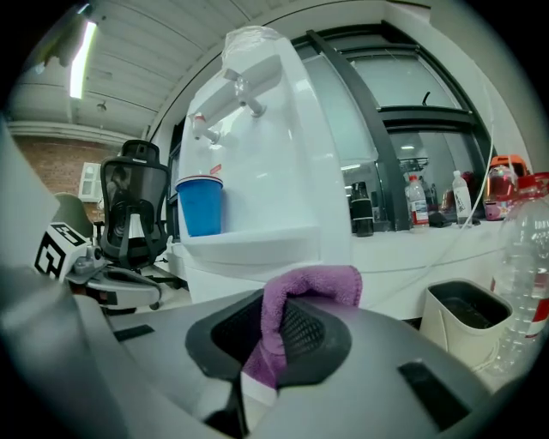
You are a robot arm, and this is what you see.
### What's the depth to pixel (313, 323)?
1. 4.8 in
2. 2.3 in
2.

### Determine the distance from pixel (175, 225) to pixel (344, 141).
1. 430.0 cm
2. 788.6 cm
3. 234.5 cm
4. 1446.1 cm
3.

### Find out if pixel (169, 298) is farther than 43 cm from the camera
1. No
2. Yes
2.

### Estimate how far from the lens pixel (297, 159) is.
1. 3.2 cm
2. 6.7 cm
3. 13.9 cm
3.

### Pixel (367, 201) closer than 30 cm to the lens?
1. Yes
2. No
2.

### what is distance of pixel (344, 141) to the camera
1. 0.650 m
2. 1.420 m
1.

